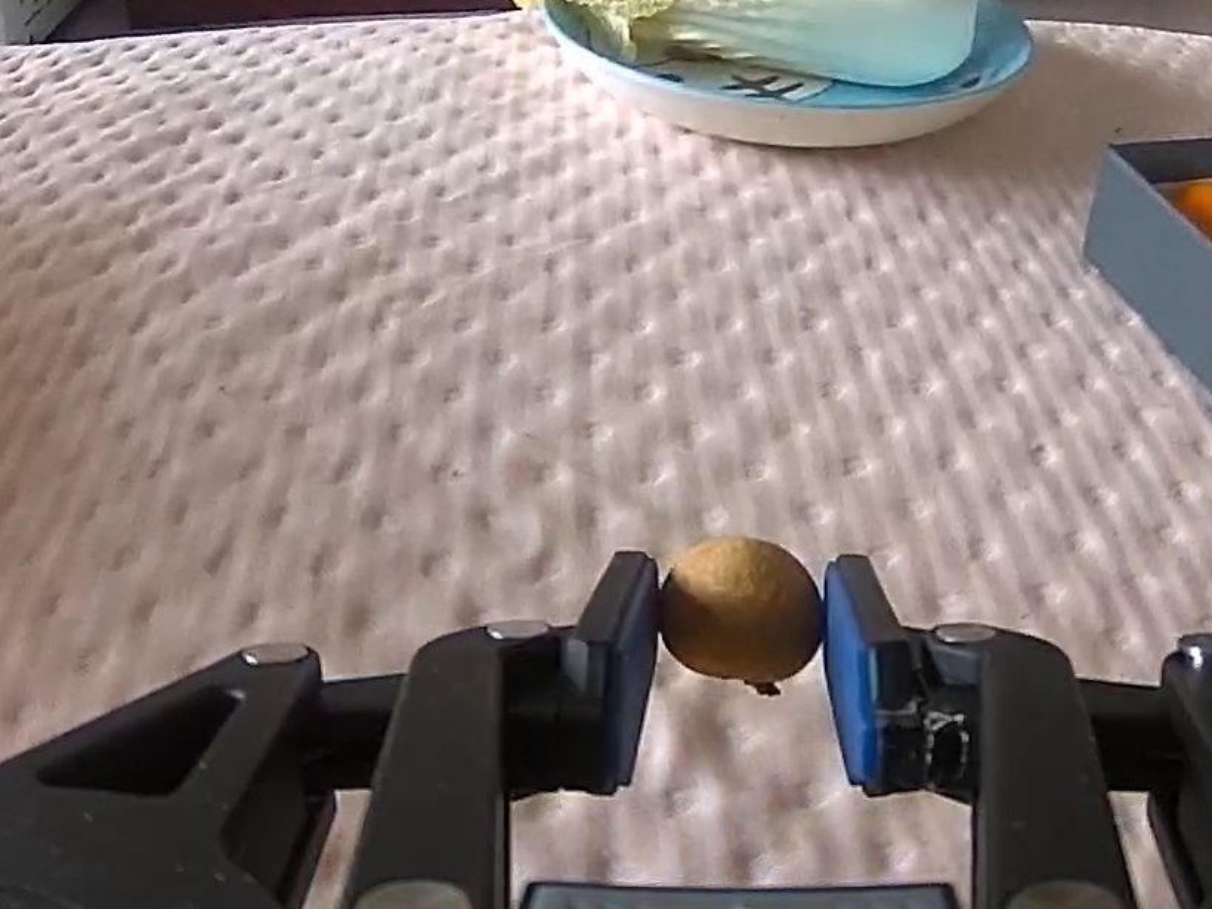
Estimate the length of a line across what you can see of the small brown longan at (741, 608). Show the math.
True size ~ 2.0 cm
Edge pixels: (741, 537), (741, 682)
Apparent size = 682 - 537 = 145 px
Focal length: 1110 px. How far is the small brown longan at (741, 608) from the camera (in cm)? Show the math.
Distance = focal length * true size / apparent size = 1110 * 2.0 / 145 = 15.3 cm
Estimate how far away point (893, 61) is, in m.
0.422
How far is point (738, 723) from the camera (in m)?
0.209
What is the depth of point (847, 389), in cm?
29.8
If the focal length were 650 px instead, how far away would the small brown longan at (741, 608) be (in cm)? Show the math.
Distance = focal length * true size / apparent size = 650 * 2.0 / 145 = 9.0 cm
